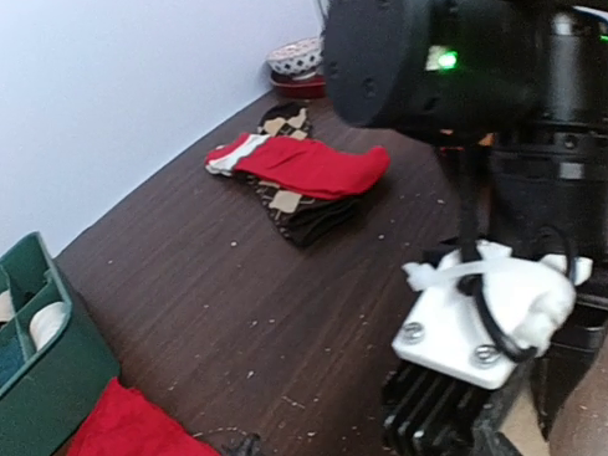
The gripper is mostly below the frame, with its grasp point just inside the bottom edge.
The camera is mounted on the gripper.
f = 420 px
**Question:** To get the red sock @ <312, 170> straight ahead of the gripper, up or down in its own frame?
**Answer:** down

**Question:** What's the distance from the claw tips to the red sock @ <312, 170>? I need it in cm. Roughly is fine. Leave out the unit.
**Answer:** 38

